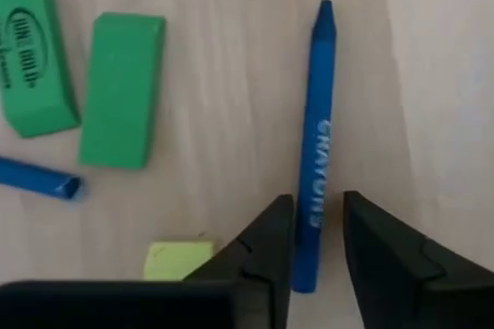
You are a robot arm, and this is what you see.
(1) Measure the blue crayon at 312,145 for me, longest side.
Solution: 8.8 cm
